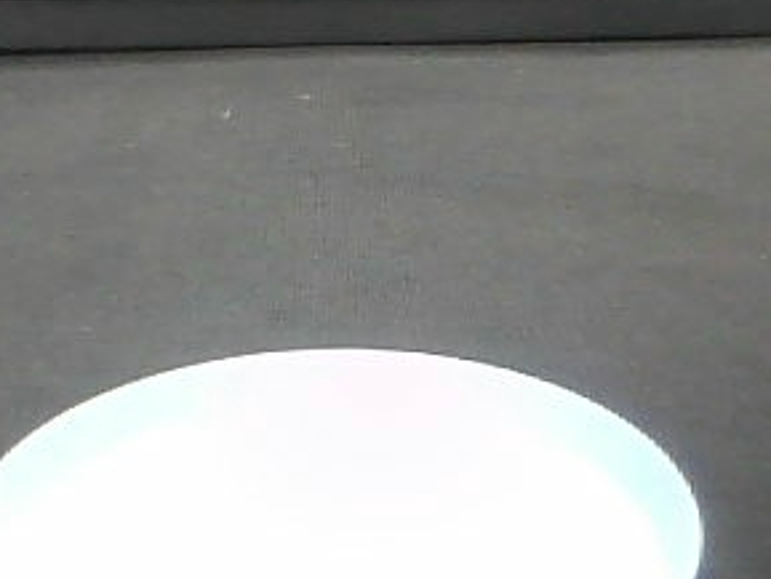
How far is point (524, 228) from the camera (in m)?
0.608
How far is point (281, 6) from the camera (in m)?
1.004
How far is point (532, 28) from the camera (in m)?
1.007
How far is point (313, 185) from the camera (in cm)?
67.2
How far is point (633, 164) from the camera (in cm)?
69.7
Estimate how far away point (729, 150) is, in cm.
71.3
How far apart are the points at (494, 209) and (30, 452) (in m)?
0.329
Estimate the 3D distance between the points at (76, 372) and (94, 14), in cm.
61.9
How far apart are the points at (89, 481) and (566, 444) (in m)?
0.139
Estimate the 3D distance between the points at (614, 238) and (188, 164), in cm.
25.0
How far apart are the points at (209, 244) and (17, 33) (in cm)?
50.8
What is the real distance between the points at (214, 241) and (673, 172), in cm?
24.9
